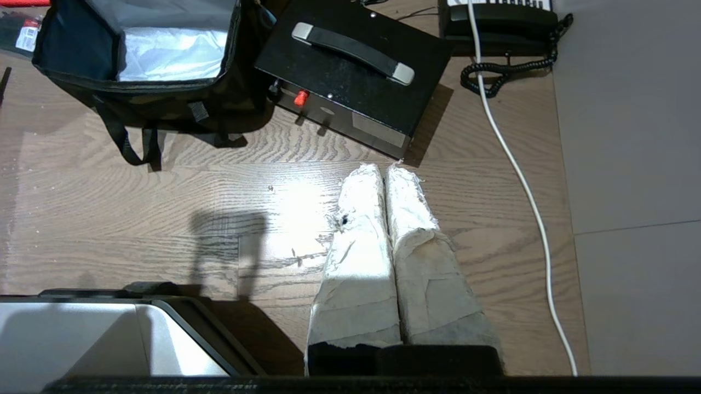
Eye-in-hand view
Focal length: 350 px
* **more distant of the point at (33, 248) / the bag at (164, 104):** the point at (33, 248)
* **spatial distance the point at (58, 16) to the bag at (164, 104):** 222 millimetres
* **the case at (355, 82) ↔ the point at (639, 105) distance:** 400 millimetres
* **the case at (355, 82) observed depth:** 543 millimetres
* **far object the point at (560, 94) vs the point at (679, 298):** the point at (560, 94)
* **the point at (679, 298) ↔ the point at (40, 50) distance:** 953 millimetres
